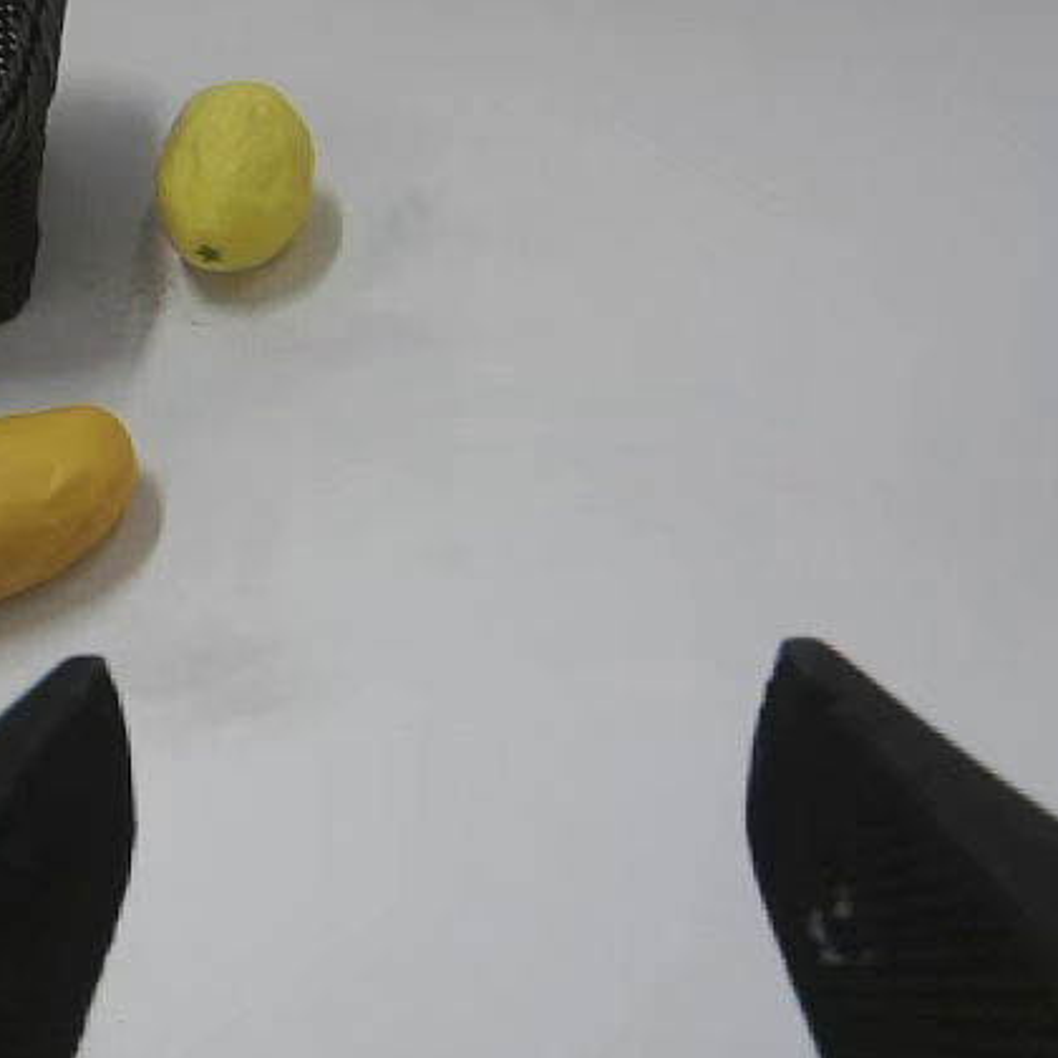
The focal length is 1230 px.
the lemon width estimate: 5.9 centimeters
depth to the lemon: 46.3 centimeters
